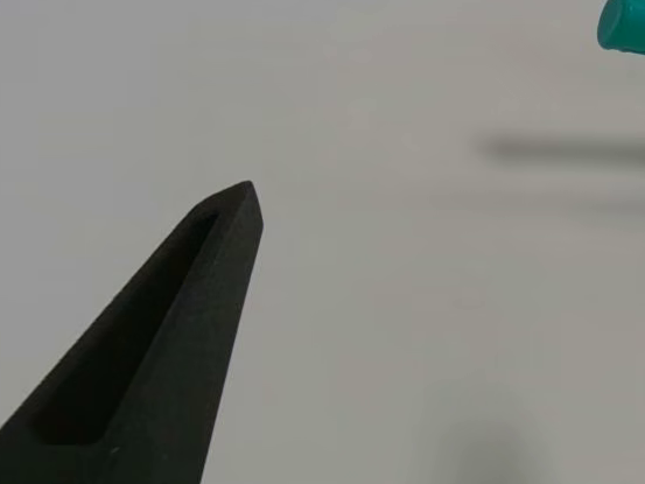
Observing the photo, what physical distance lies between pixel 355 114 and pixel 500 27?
0.114 meters

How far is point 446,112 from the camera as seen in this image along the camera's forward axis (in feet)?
1.077

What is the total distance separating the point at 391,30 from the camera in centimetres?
38.7

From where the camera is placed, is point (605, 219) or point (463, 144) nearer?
point (605, 219)

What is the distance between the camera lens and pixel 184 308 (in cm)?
9.6

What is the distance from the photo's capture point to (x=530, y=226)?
269 millimetres

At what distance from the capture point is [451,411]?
0.697 ft

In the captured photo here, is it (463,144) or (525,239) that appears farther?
(463,144)

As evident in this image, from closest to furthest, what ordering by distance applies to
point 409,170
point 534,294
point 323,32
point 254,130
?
point 534,294, point 409,170, point 254,130, point 323,32

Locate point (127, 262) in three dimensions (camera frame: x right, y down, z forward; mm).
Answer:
(-62, 7, 270)

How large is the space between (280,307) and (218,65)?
0.520 ft

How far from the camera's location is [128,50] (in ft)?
1.244

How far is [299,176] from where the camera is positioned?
0.299 metres

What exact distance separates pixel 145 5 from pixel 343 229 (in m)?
0.207

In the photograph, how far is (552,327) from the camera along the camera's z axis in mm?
232

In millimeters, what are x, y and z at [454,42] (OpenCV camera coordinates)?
(67, -101, 377)

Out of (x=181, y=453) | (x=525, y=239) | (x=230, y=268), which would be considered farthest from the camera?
(x=525, y=239)

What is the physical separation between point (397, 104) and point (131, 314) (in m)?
0.253

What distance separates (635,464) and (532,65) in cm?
22.1

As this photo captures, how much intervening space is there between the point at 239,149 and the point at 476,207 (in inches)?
3.87

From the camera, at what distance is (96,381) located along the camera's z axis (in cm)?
9.1

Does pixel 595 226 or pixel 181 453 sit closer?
pixel 181 453

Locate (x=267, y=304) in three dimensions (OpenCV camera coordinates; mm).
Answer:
(-16, 20, 250)
